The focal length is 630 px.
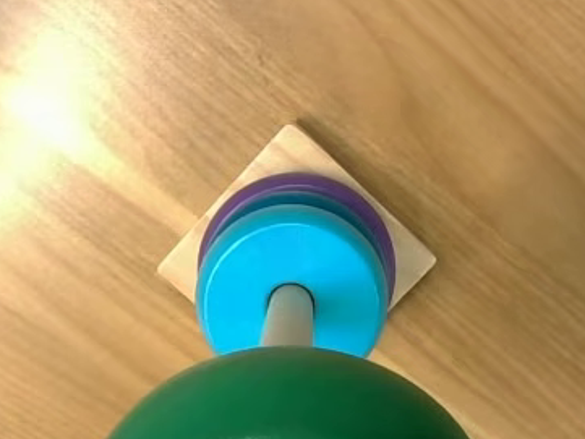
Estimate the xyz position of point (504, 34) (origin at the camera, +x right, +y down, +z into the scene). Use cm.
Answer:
(8.6, -7.5, 26.2)

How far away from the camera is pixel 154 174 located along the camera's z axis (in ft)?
0.901

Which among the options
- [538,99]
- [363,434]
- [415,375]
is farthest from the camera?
[415,375]

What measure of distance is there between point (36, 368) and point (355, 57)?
0.664 ft

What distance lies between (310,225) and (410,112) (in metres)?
0.095

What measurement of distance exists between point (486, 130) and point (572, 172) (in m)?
0.042

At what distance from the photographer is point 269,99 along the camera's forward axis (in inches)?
10.57

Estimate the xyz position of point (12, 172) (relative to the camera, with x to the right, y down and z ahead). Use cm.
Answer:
(-12.2, -2.0, 27.5)

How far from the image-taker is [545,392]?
29.0 cm

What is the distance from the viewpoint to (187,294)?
26.9 centimetres

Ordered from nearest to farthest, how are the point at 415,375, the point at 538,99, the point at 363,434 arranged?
the point at 363,434
the point at 538,99
the point at 415,375

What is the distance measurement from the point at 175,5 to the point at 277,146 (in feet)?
0.238

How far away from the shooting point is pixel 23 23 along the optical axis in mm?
265

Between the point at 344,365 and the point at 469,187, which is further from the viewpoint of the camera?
the point at 469,187

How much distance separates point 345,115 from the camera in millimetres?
269

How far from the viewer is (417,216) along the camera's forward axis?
0.906ft

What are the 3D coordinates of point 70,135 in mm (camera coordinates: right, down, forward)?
(-95, -36, 272)

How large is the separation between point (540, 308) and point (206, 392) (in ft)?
0.783

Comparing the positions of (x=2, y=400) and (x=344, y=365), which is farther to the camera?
(x=2, y=400)

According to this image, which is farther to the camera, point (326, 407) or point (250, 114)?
point (250, 114)

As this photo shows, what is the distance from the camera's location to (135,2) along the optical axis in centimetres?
26.3

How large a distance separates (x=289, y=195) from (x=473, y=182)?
0.306ft

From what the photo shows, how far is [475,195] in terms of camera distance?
27.4cm
